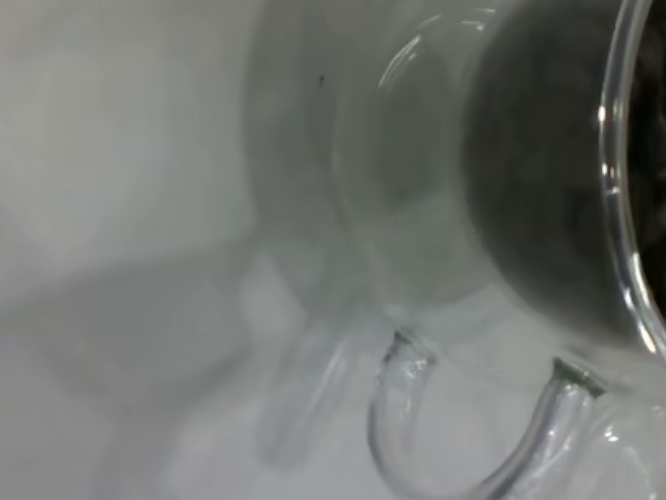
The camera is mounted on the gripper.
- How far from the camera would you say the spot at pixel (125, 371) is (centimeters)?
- about 18.4 centimeters
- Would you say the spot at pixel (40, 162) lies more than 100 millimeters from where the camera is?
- yes
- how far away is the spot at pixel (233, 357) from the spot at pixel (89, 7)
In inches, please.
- about 2.8 inches
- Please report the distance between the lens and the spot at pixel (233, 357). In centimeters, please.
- about 19.8 centimeters
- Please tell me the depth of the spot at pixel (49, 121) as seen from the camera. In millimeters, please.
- about 174 millimeters
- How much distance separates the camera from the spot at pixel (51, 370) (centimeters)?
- about 17.6 centimeters
